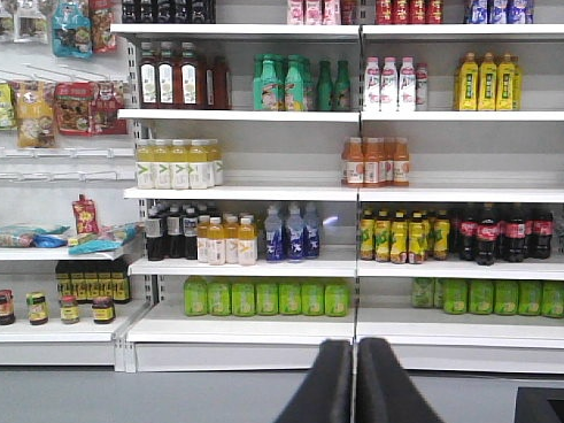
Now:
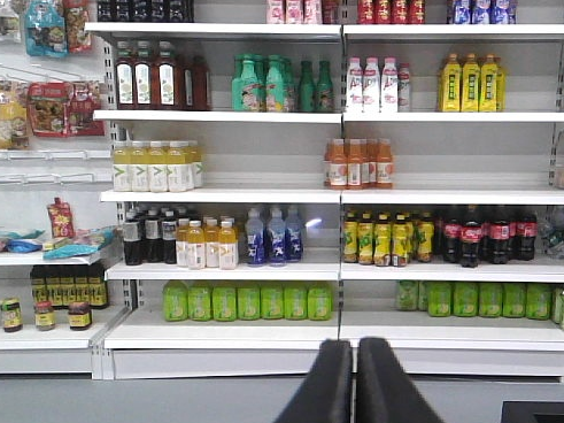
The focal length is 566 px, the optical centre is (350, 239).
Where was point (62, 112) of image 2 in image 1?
[87, 111]
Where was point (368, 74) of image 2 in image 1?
[385, 73]
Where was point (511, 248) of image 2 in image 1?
[527, 247]
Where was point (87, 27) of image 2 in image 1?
[112, 28]
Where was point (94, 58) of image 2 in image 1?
[119, 58]
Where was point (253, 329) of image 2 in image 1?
[271, 324]
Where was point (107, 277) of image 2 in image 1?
[130, 272]
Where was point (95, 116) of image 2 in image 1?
[120, 115]
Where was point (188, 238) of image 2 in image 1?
[209, 234]
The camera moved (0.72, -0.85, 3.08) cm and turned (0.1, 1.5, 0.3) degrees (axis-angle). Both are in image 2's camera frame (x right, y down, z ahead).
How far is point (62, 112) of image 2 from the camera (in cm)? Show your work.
In image 1: (87, 111)
Lens distortion: small
Corrected for the turn = (87, 111) rotated by (-0.1, -1.5, -0.3) degrees = (68, 112)
Shift in x = 68 - 62 = 6 px, too small to triangulate
Depth ≈ 224.5 cm
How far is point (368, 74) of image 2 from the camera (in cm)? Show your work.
In image 1: (385, 73)
Lens distortion: small
Corrected for the turn = (385, 73) rotated by (-0.1, -1.5, -0.3) degrees = (369, 74)
Shift in x = 369 - 368 = 1 px, too small to triangulate
Depth ≈ 203.2 cm
